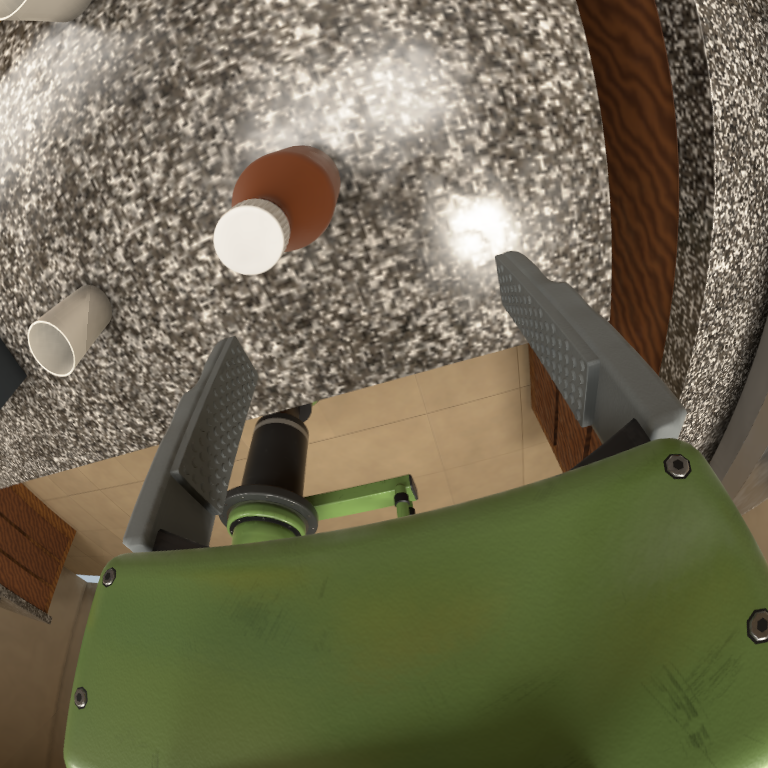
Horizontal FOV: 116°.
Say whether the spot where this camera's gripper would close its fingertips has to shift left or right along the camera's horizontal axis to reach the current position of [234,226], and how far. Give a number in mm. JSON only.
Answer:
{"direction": "left", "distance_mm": 59}

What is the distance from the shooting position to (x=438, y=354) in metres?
0.419

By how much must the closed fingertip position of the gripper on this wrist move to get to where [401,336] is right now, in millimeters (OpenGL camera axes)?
(25, 25, -257)

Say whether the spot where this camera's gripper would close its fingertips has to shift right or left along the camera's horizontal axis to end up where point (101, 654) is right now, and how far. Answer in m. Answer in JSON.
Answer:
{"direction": "left", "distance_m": 0.040}

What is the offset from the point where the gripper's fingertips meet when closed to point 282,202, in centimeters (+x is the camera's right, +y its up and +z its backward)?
(-4.6, 6.9, -3.3)

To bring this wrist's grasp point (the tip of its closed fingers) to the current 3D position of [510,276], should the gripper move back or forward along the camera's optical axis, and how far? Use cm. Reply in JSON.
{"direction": "back", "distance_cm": 2.6}

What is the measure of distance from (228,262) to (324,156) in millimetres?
157

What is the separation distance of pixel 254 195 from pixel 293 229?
2.9 cm

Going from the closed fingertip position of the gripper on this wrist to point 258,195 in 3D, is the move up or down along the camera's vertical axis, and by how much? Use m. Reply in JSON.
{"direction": "up", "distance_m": 0.073}

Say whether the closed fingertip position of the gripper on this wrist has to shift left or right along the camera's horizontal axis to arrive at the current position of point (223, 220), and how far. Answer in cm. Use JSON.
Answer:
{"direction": "left", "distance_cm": 6.4}

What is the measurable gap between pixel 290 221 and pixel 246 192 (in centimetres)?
3.5

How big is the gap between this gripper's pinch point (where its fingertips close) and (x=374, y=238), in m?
0.218

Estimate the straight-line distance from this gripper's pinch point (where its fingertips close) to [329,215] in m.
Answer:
0.120

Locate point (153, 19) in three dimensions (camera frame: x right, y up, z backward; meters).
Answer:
(-0.199, 0.315, -0.174)

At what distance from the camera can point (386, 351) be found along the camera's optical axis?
1.351ft

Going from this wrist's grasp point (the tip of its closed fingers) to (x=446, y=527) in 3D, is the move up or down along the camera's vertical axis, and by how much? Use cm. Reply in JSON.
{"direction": "down", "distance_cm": 4.4}

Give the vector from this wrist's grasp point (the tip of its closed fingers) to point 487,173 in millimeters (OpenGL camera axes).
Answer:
(99, 164, -154)

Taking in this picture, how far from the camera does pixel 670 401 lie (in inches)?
2.37

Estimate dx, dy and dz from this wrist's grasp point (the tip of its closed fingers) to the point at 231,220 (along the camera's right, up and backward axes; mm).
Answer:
(-60, 46, -3)

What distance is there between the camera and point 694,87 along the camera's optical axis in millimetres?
234
